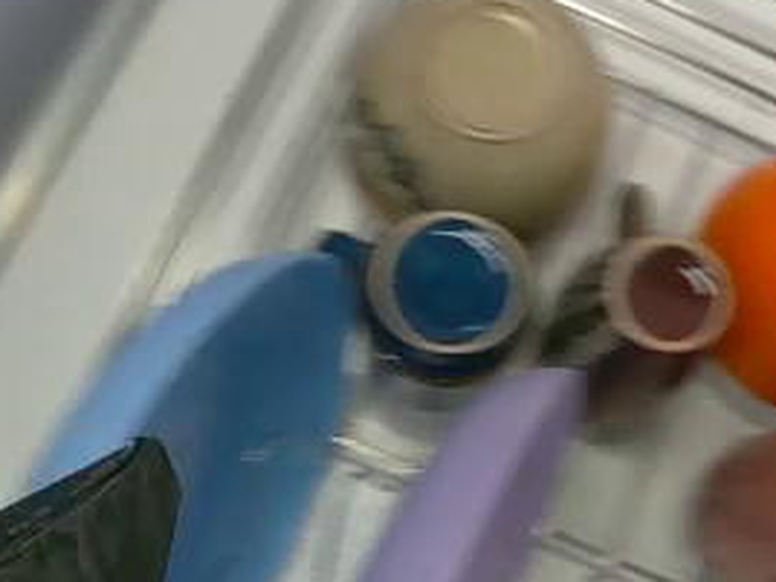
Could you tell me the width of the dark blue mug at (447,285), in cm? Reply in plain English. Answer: A grasp on the dark blue mug at (447,285) requires a jaw opening of about 5.8 cm.
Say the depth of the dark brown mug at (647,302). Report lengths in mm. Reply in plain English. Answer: The distance between the lens and the dark brown mug at (647,302) is 390 mm.
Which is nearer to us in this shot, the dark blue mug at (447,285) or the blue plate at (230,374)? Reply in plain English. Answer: Between the dark blue mug at (447,285) and the blue plate at (230,374), the one closer to the camera is the blue plate.
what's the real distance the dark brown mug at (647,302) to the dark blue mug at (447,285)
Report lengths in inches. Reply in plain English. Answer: The segment joining the dark brown mug at (647,302) and the dark blue mug at (447,285) has a length of 2.7 in.
